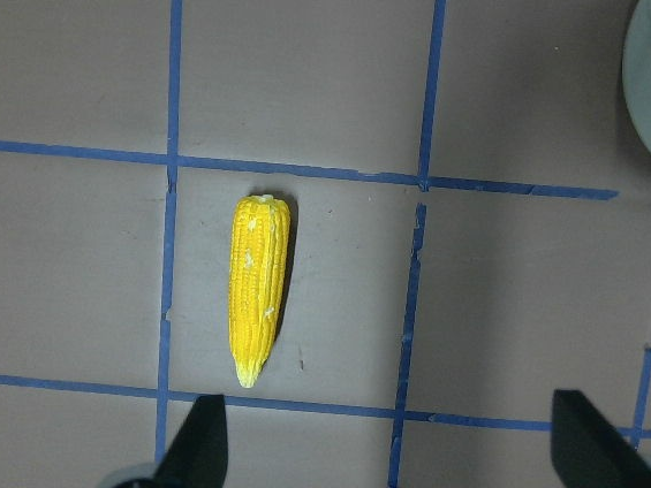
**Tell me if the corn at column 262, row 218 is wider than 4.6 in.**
no

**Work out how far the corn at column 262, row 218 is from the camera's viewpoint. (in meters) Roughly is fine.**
It's 0.46 m away.

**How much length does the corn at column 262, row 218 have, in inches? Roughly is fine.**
I'd guess 7 in.

